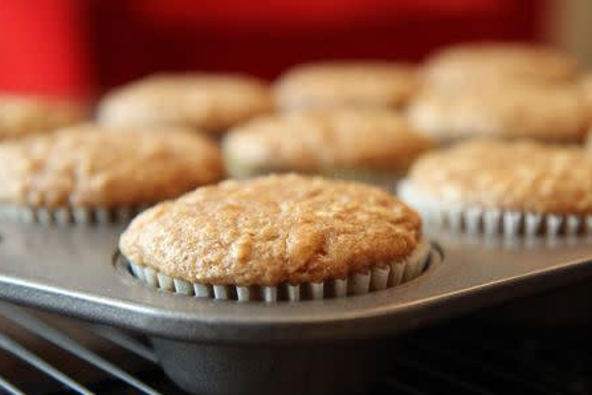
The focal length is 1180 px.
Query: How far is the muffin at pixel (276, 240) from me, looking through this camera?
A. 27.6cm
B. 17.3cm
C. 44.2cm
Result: A.
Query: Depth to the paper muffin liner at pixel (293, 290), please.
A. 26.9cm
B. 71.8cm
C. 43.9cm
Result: A.
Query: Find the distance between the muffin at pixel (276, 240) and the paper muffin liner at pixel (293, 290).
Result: 1.4cm
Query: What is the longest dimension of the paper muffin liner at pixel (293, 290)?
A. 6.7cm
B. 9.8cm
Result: A.
